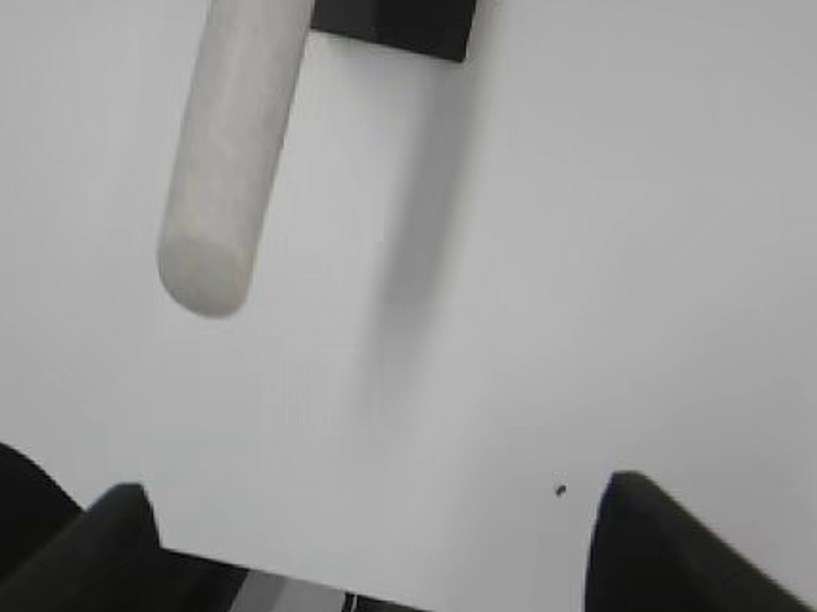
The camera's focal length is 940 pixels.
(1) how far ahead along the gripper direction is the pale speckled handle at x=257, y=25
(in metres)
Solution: Around 0.085 m
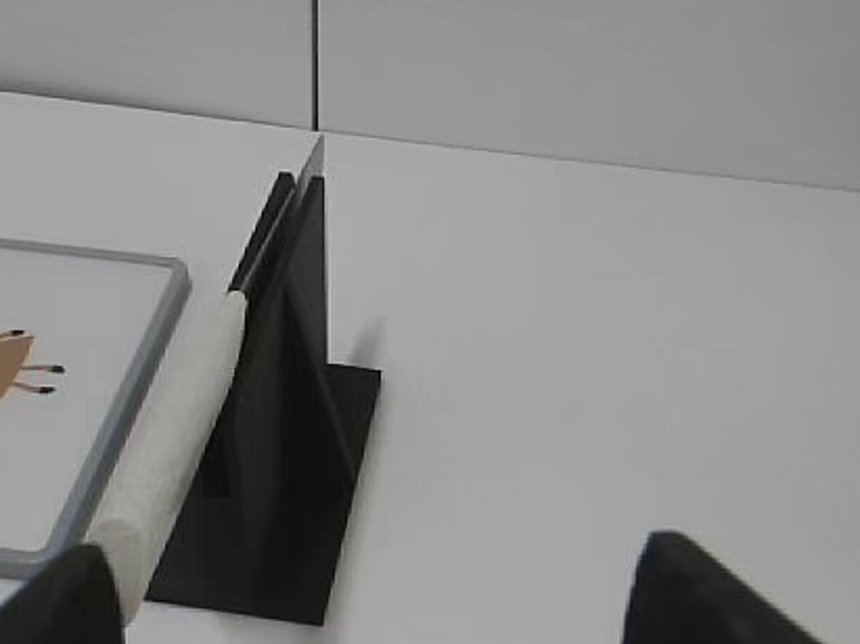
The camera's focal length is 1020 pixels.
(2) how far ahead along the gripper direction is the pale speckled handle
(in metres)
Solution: Around 0.180 m
